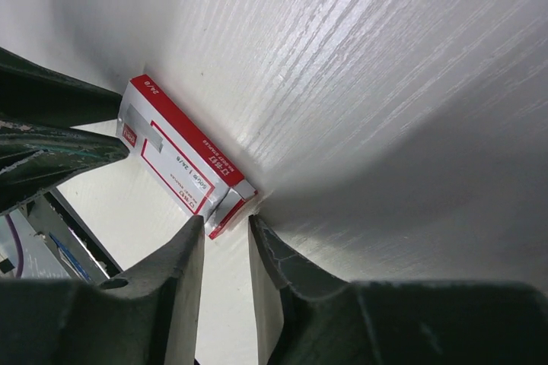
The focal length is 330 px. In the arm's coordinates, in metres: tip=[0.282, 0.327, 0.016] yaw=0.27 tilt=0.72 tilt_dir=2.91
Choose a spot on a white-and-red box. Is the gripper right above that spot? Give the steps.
White-and-red box: pixel (209, 188)
Spot straight below the gripper: (225, 220)
Offset right in the picture ≈ -0.007 m
Offset up in the picture ≈ 0.015 m
Picture right, in the arm's axes = (cos(yaw), sin(yaw)) = (cos(0.27), sin(0.27)) = (0.964, 0.267)
Picture up, in the arm's axes = (-sin(yaw), cos(yaw)) = (-0.267, 0.964)
Move = offset right · picture right + offset up · picture up = -0.007 · (0.964, 0.267) + 0.015 · (-0.267, 0.964) = (-0.011, 0.013) m
Goal = tip + move = (0.282, 0.327) + (-0.011, 0.013) = (0.271, 0.340) m
Length of the move = √((-0.011)² + 0.013²) = 0.017 m
Lined up (within 0.02 m)? 0.017 < 0.02, so yes
